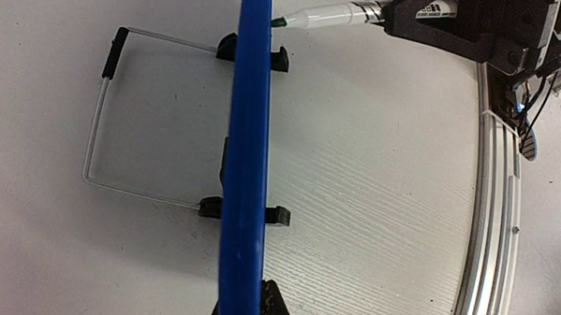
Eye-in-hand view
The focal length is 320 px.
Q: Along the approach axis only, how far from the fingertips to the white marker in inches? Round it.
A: 3 inches
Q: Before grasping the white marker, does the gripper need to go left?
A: no
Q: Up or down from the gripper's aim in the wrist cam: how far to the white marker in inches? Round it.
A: 3 inches up
